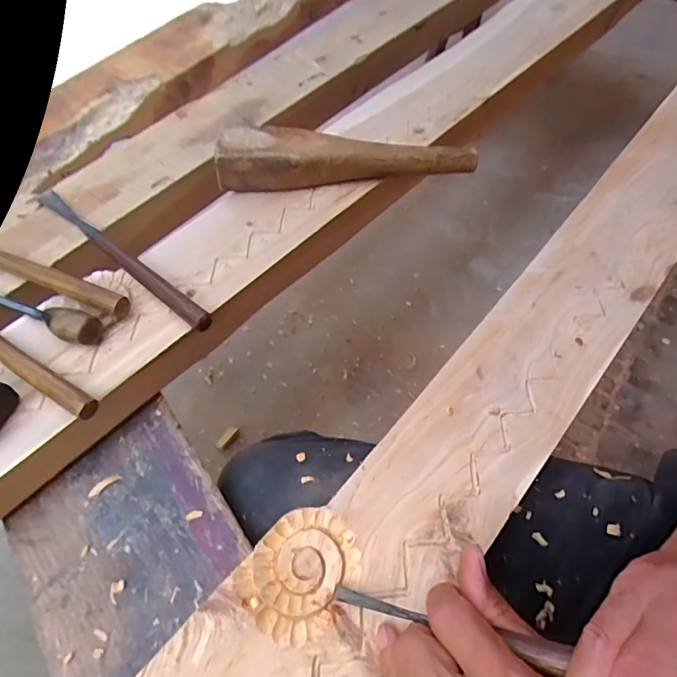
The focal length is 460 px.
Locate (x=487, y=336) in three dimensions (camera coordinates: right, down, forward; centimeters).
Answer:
(13.3, -0.2, 41.0)

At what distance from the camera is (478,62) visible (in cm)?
72.0

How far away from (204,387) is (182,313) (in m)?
0.679

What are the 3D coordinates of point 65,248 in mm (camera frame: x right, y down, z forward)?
(-269, -88, 452)

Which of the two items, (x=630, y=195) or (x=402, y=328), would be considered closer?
(x=630, y=195)

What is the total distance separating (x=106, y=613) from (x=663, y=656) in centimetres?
33.9

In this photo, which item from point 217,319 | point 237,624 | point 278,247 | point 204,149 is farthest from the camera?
point 204,149

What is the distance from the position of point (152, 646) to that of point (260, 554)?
105mm

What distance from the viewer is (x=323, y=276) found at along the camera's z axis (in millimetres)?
1213

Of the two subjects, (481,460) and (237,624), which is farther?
(481,460)

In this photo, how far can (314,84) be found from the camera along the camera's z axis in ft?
2.077

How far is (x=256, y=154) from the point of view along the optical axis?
46.5cm

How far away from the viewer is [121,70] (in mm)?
642

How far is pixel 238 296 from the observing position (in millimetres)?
425

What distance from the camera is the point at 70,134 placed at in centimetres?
57.4

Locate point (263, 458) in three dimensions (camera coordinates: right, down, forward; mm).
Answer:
(-66, 107, 408)

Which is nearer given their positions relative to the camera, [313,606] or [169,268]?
[313,606]

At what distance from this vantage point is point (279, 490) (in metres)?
0.387

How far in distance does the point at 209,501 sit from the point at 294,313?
32.22 inches

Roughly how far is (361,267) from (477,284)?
0.319 meters

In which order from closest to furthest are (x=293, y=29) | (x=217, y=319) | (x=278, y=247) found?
(x=217, y=319) < (x=278, y=247) < (x=293, y=29)

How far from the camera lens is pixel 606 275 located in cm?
46.3

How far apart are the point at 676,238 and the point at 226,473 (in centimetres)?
53.1
